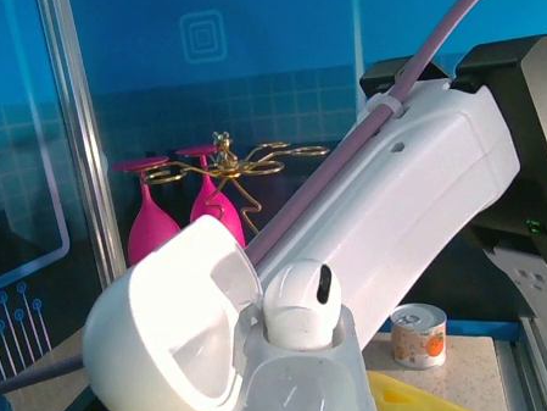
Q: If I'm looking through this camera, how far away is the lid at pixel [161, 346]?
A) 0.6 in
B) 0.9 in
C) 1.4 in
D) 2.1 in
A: D
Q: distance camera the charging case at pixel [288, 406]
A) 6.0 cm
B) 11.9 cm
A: A
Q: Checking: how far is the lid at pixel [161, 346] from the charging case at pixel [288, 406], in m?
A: 0.019 m
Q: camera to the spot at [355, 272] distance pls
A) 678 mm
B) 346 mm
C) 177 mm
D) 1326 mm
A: C
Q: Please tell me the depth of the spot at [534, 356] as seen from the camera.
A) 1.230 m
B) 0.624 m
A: B
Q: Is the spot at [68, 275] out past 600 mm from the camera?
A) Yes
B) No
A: A
